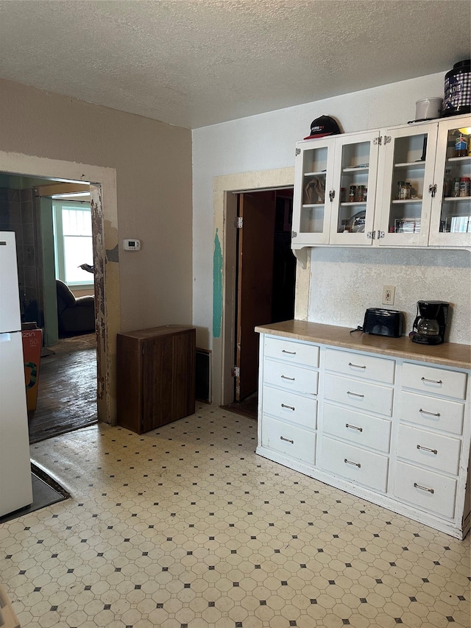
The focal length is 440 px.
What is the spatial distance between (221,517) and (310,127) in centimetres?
262

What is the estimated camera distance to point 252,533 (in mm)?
2328

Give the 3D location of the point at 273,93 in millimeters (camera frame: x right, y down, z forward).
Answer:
(258, -1506, 3000)

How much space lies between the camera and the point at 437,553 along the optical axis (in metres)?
2.20

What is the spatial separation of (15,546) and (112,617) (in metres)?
0.73

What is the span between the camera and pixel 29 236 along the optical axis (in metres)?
6.23

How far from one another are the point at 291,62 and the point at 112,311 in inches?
88.0

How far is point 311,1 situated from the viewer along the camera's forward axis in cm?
188

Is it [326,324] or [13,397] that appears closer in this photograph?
[13,397]

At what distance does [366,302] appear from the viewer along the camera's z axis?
3.05 m

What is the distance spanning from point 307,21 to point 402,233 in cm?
122

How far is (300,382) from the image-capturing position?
2.91 m

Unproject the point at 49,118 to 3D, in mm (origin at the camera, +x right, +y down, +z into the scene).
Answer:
(-1301, -1371, 3080)

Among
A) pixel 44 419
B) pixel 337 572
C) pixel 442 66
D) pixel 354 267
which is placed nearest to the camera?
pixel 337 572

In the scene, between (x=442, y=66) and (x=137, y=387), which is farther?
(x=137, y=387)

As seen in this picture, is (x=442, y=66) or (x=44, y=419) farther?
(x=44, y=419)

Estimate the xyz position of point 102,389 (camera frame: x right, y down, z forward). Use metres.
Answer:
(-1.12, 0.64, 3.70)

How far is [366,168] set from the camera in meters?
2.74

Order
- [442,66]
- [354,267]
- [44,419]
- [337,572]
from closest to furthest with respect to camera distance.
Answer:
[337,572], [442,66], [354,267], [44,419]

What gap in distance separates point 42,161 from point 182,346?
1.75 meters

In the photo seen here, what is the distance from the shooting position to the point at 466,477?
89.8 inches

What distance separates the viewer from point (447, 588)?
1.98m

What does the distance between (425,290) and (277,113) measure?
5.77 ft
